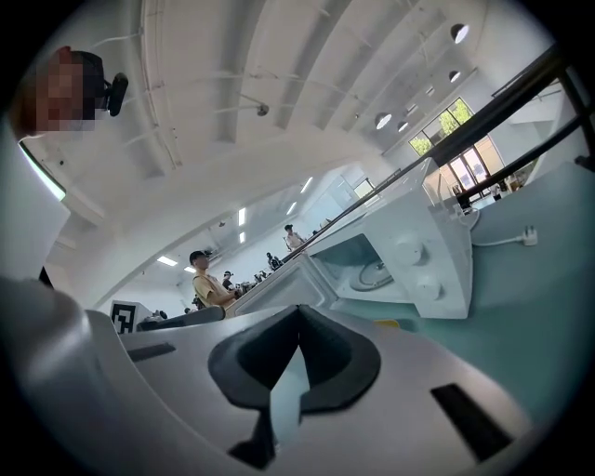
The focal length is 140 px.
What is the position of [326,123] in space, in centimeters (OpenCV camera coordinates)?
(82.8, -348.7, 355.7)

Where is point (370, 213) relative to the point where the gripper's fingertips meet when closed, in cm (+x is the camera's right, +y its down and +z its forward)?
(11.8, -9.1, 9.9)

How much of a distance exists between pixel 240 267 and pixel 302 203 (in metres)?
3.722

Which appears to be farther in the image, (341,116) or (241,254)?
(241,254)

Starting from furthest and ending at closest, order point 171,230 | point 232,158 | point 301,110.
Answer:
point 301,110, point 232,158, point 171,230

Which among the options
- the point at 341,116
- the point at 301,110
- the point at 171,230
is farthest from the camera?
the point at 341,116

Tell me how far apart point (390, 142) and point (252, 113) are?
5.339 m

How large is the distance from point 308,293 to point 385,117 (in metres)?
4.248

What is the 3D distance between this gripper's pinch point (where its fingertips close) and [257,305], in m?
0.413

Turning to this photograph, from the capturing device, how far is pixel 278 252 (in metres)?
5.574

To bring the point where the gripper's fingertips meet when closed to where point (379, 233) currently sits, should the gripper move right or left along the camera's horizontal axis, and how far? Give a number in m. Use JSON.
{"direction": "right", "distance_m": 0.134}

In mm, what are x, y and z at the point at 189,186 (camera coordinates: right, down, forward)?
(-1943, -897, 2020)

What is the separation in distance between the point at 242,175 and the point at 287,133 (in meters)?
2.012

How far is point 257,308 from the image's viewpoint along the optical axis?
447 millimetres

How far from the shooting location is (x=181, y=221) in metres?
1.839

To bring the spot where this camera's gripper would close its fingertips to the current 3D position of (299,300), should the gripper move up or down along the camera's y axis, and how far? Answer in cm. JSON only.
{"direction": "down", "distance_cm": 18.2}

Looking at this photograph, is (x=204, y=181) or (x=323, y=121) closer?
(x=204, y=181)

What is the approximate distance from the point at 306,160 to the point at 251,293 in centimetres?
349.2

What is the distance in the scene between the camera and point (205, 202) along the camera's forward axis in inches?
81.42

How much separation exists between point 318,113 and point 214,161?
10.424 feet

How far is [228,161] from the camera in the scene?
243.0 cm

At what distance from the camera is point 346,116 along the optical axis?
143.14 inches

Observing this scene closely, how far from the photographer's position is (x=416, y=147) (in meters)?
3.852

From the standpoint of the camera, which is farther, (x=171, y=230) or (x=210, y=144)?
(x=210, y=144)

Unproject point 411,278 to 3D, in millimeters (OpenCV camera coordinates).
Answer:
(188, 69, 195)

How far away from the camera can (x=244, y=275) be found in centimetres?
529.1

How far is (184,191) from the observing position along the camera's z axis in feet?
6.444
